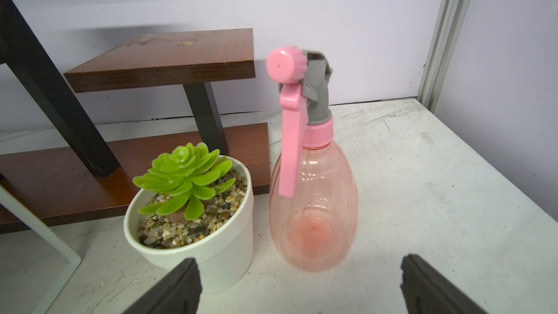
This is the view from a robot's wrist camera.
TCP lateral offset to the spray bottle = Right: 0.010m.
the spray bottle ahead of fingertips along the gripper's axis = 0.064m.
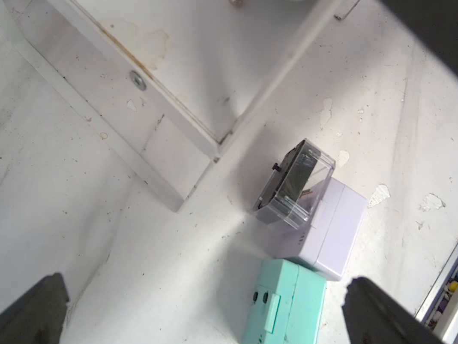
TCP lateral offset to the mint green square alarm clock = Right: 0.042m.
the mint green square alarm clock ahead of fingertips along the gripper's axis = 0.038m.
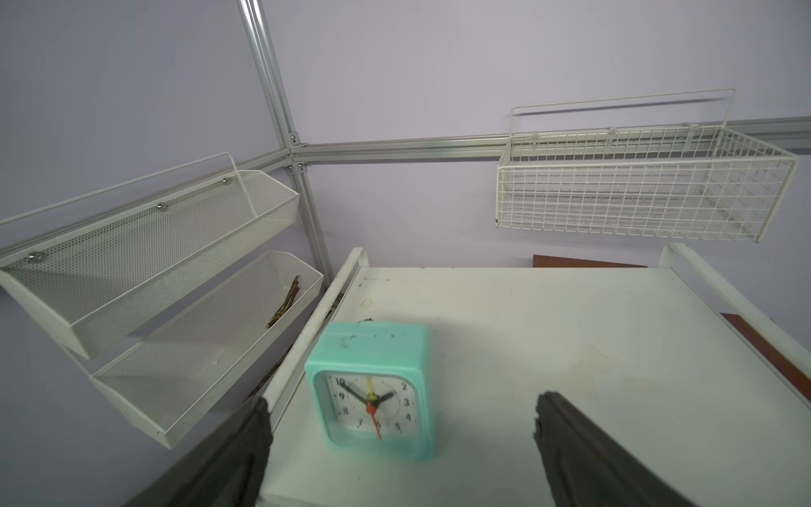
TCP lateral offset to the mint green square alarm clock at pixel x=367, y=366 = Left: 0.016m.
the mint green square alarm clock ahead of fingertips along the gripper's axis = 0.032m.
